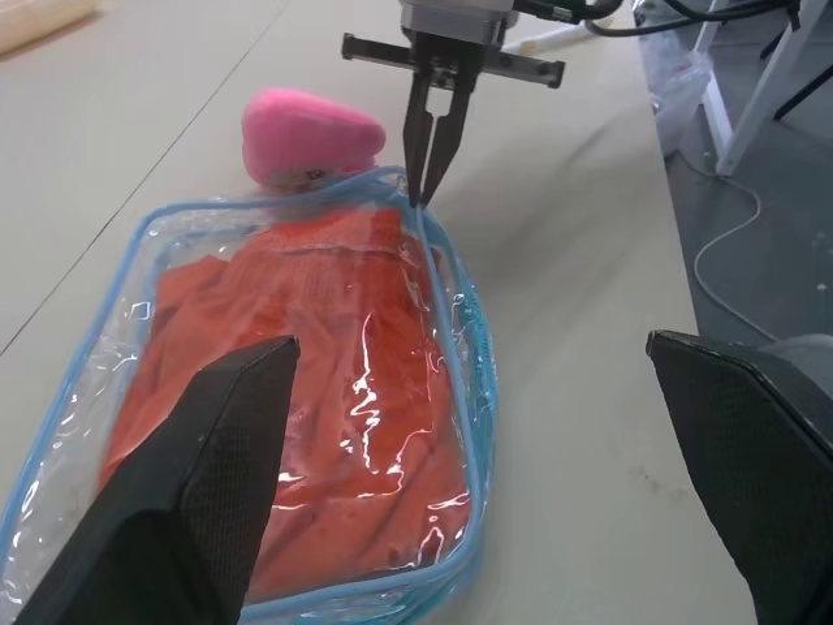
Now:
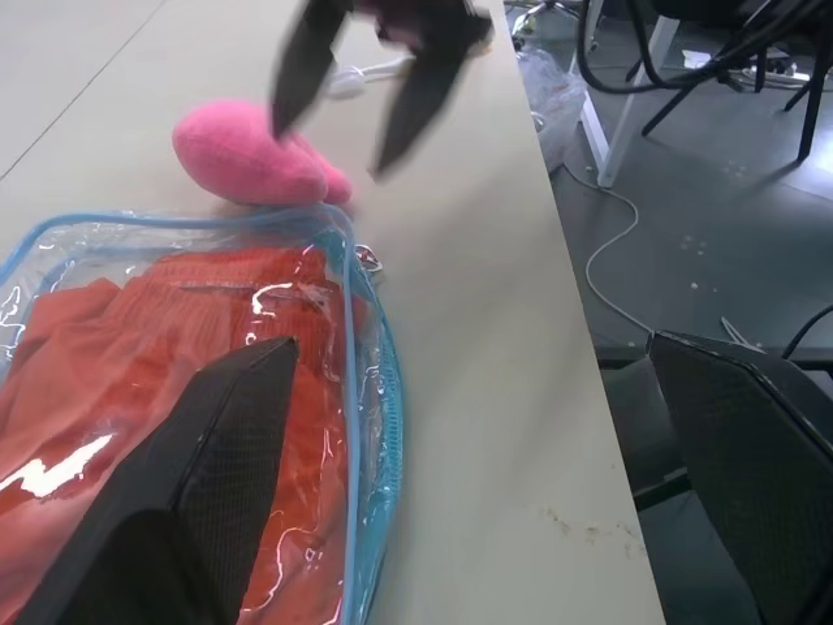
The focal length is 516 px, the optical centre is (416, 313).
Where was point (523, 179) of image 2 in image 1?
[636, 159]
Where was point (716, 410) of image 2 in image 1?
on the gripper
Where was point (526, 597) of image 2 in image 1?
[611, 541]
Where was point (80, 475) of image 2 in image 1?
hidden
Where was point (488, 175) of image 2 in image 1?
[600, 154]
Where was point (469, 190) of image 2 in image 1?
[580, 169]
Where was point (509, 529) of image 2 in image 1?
[599, 481]
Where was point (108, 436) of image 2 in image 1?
hidden
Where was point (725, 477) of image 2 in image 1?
on the gripper
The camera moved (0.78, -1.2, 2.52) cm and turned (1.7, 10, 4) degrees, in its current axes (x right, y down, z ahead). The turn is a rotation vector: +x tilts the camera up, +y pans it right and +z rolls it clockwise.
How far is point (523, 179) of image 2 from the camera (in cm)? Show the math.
In image 1: (636, 159)
Lens distortion: small
With the camera's turn undone = (636, 159) rotated by (-1.7, -10, -4) degrees = (525, 172)
Shift in y = 172 - 179 = -7 px, too small to triangulate
Estimated depth: about 37.1 cm
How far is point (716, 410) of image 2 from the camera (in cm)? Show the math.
In image 1: it moves with the camera, so can't triangulate
Estimated depth: about 7.9 cm
